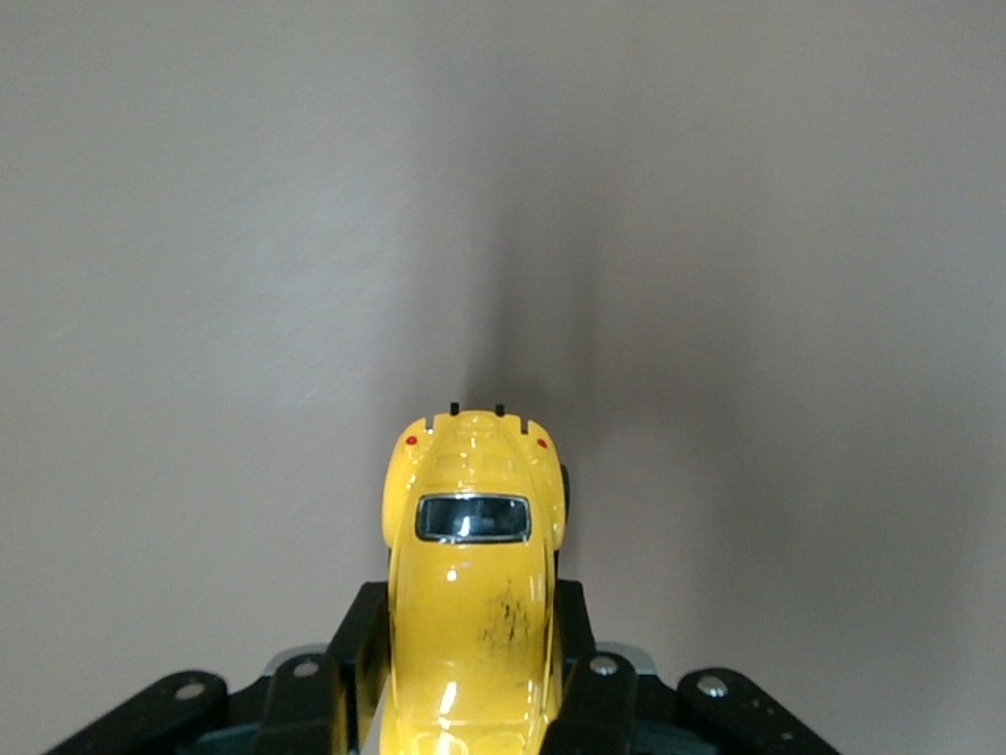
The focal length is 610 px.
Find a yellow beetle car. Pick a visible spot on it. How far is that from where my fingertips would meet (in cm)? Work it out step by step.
Where the fingertips would meet: at (469, 614), depth: about 16.4 cm
Yellow beetle car: at (477, 488), depth: about 14.3 cm
Ahead = object depth - fingertip depth = 14.3 - 16.4 = -2.1 cm
Right of the fingertips: about 0.3 cm
Down from the fingertips: about -3.8 cm
Straight-line distance = sqrt(ahead^2 + right^2 + down^2) = sqrt((-2.1)^2 + 0.3^2 + (-3.8)^2) = 4.4 cm
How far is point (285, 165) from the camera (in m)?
0.229
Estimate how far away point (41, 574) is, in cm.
24.5
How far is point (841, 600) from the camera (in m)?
0.280
